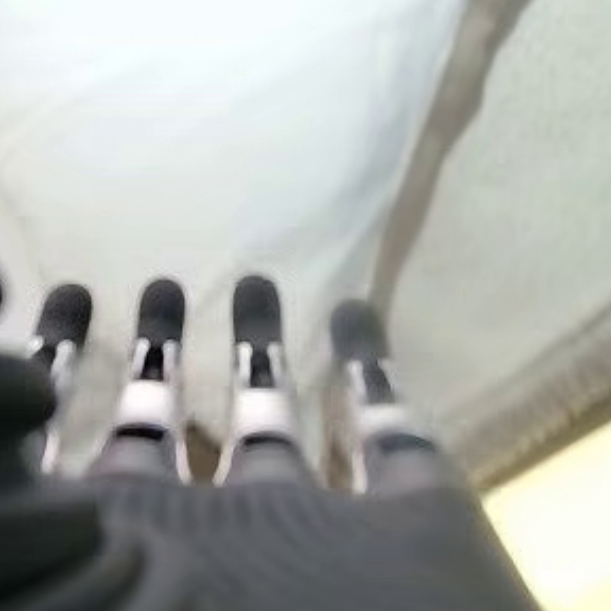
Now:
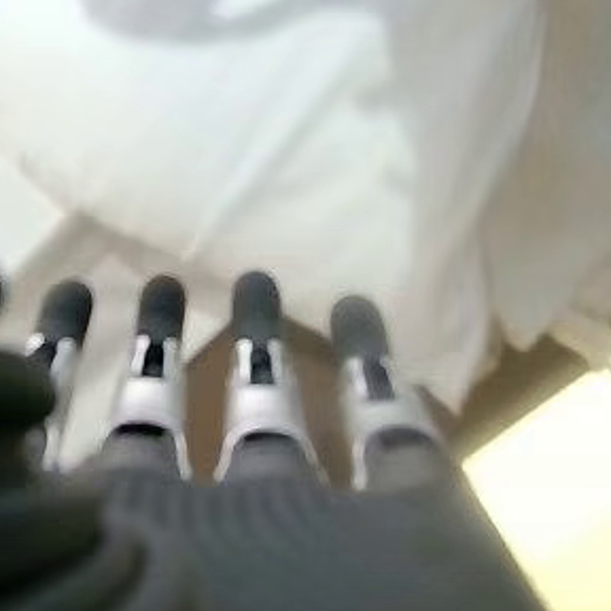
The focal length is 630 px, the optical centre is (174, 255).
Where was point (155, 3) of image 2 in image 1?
[134, 240]
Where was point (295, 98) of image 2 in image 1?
[209, 320]
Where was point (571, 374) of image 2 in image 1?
hidden
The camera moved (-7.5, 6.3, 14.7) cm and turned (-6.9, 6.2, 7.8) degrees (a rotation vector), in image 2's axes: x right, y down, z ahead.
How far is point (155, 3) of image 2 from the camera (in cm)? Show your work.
In image 1: (134, 240)
Lens distortion: small
Corrected for the turn = (134, 240) rotated by (6.9, -6.2, -7.8) degrees = (57, 173)
Disparity in y = 173 - 3 = 170 px
Pixels from centre = 173 - 255 = -82 px
Depth = (focal length * move down - pixels from centre * move ahead) / disparity = (630 * 6.3 - (-82) * 14.7) / 170 = (3969 - (-1205.4)) / 170 = 5174.4 / 170 = 30.4 cm
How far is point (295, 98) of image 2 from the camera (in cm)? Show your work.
In image 1: (209, 320)
Lens distortion: small
Corrected for the turn = (209, 320) rotated by (6.9, -6.2, -7.8) degrees = (144, 243)
Disparity in x = 144 - 295 = -151 px
Pixels from centre = 144 - 174 = -30 px
Depth = (focal length * move right - pixels from centre * move ahead) / disparity = (630 * (-7.5) - (-30) * 14.7) / (-151) = (-4725 - (-441)) / (-151) = -4284 / (-151) = 28.4 cm
